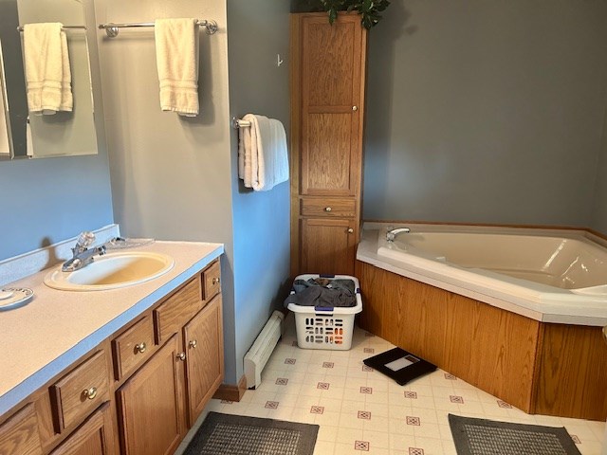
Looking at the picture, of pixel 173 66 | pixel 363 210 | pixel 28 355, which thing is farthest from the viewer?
pixel 363 210

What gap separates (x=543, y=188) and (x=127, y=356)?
321 centimetres

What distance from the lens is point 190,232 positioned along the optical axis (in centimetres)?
211

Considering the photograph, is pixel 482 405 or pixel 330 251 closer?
pixel 482 405

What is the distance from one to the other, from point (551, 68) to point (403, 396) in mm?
2571

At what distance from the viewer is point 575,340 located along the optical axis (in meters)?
2.11

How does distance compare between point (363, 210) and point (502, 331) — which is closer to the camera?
point (502, 331)

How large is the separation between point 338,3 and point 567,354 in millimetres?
2418

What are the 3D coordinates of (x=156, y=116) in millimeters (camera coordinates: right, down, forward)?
(-654, -494, 2027)

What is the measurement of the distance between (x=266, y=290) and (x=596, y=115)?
2689 mm

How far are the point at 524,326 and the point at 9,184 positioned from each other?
7.34 feet

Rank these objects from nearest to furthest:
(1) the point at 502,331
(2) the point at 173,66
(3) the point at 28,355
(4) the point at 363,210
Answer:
(3) the point at 28,355
(2) the point at 173,66
(1) the point at 502,331
(4) the point at 363,210

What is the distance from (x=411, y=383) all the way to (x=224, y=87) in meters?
1.78

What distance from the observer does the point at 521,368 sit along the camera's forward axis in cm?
222

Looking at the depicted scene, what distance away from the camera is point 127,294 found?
146 cm

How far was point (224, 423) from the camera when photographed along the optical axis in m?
2.12

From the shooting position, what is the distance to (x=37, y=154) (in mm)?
1678

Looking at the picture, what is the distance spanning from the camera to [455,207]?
3596 millimetres

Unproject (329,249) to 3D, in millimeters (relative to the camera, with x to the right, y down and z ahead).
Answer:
(188, 161, 3303)

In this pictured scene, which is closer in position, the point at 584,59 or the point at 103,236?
the point at 103,236

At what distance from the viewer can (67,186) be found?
1841 millimetres

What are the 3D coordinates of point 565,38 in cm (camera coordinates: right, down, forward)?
(186, -134, 325)

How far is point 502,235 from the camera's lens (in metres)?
3.41
